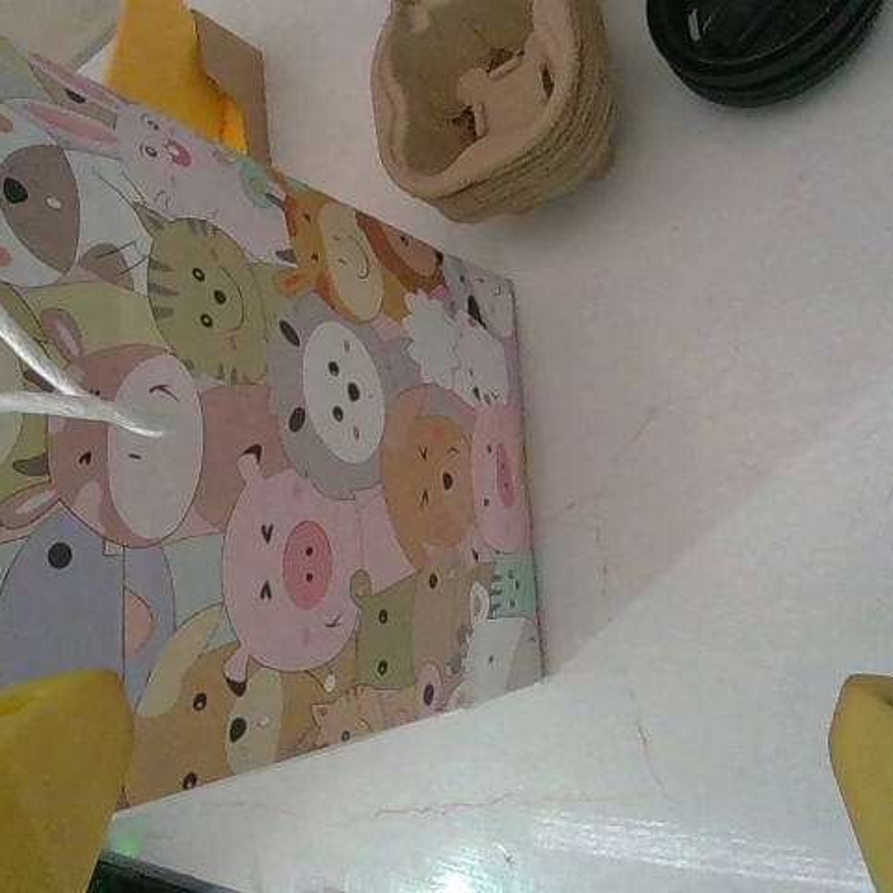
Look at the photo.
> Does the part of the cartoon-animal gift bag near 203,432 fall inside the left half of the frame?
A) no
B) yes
B)
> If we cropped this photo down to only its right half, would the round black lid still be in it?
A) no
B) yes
B)
